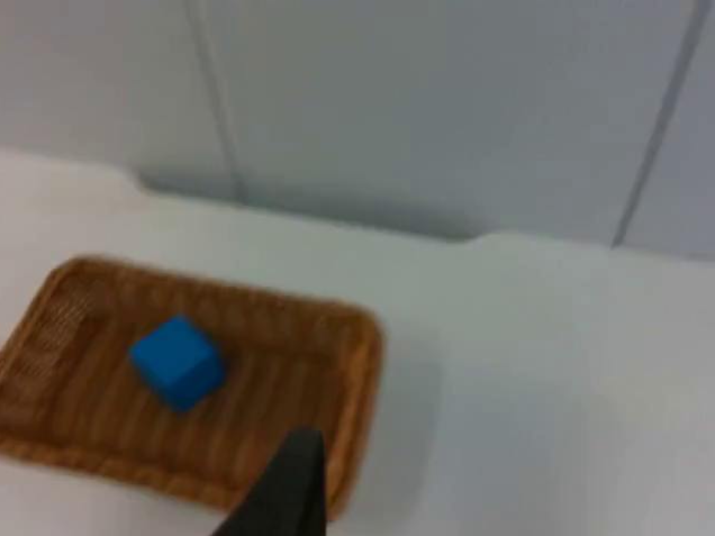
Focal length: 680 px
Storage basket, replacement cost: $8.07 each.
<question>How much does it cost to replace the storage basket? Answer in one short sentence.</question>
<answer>Replacing the storage basket costs $8.07.</answer>
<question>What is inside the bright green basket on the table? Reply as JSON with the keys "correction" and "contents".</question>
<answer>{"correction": "The basket is brown, not bright green.", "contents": "a blue cube"}</answer>
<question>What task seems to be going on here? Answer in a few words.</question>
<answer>Moving a cube into or out of a basket</answer>
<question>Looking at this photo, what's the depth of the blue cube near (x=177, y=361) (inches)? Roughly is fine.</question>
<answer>21 inches from the camera.</answer>
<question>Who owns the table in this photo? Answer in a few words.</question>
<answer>Can't tell from the photo</answer>
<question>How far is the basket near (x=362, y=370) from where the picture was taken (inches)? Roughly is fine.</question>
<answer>21 inches.</answer>
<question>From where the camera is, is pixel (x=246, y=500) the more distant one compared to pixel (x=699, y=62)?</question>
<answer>Nope</answer>
